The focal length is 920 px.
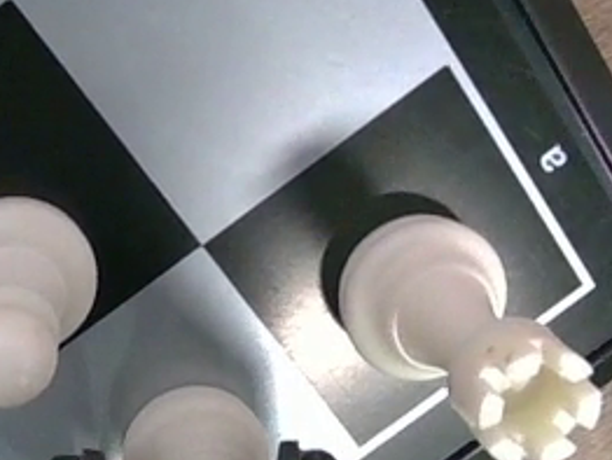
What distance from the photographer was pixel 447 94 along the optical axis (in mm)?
98

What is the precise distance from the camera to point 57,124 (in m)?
0.087

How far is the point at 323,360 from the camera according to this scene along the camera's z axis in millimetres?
104

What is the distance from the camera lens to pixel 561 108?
102 mm

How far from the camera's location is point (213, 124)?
0.301 ft

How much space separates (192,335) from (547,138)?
44 mm

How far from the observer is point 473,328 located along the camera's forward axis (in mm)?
85

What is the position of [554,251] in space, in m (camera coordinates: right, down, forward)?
(0.028, 0.002, 0.107)

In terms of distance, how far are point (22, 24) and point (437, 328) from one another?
4.9 cm

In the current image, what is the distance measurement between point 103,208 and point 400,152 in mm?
32

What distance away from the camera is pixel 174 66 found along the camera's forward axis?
0.291 ft

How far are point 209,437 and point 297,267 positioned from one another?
0.066ft

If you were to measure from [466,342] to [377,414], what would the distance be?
0.027 meters

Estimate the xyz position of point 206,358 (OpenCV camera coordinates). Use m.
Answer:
(-0.011, 0.014, 0.100)

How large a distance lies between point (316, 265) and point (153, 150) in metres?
0.022

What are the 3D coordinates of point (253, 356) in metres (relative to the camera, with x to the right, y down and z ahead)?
(-0.006, 0.014, 0.101)

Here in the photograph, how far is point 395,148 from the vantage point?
0.321ft

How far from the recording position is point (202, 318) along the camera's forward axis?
0.321 ft
